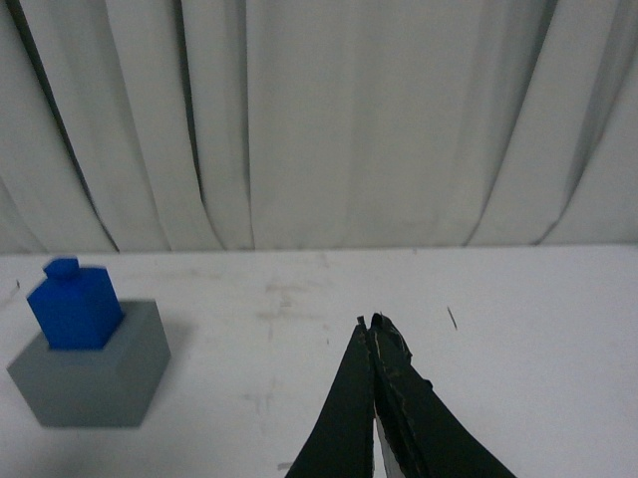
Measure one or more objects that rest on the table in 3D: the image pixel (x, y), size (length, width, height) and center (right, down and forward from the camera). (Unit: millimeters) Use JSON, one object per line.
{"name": "gray box", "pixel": [114, 385], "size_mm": [94, 81, 81], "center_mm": [-204, 120, 370]}

